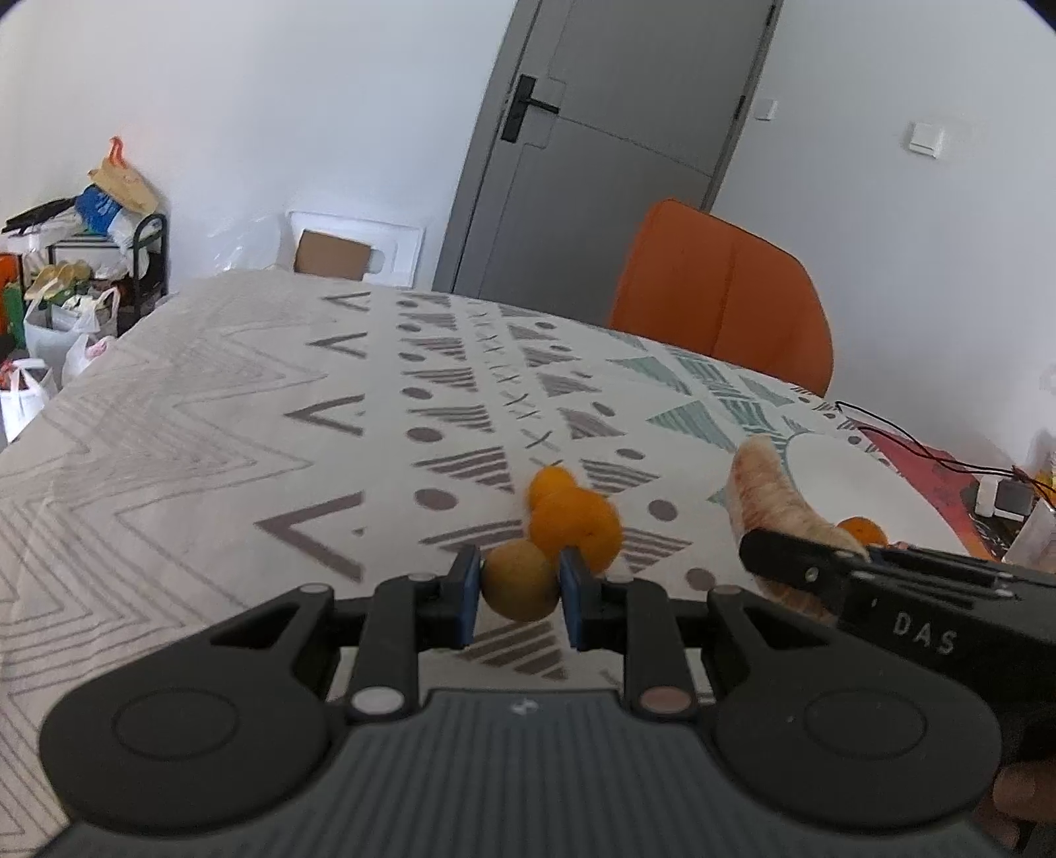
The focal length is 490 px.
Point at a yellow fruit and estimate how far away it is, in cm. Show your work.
Position in the image: (519, 581)
Endpoints: (520, 538), (520, 622)
Size in the image = 622 - 538 = 84 px
Actual size ≈ 2.4 cm
Depth = focal length * actual size / size in the image = 490 * 2.4 / 84 = 14.0 cm
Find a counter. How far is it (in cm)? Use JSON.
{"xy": [197, 410], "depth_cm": 21.0}
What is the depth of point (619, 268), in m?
1.649
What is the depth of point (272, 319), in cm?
31.2
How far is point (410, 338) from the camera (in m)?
0.339
